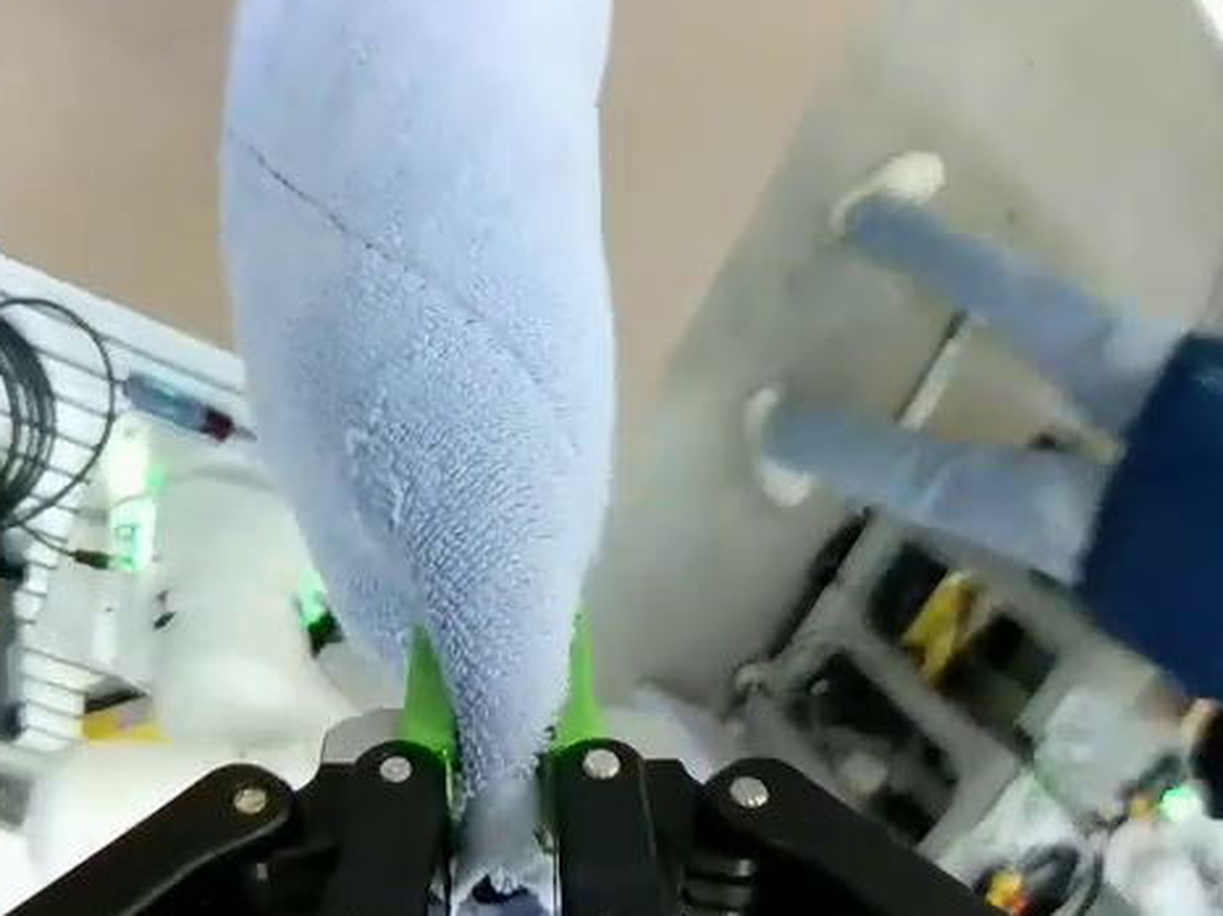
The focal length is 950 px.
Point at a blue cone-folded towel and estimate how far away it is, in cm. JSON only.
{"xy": [418, 51], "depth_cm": 16.3}
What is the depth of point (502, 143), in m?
0.158
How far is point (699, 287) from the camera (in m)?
0.669
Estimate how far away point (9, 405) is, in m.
0.674
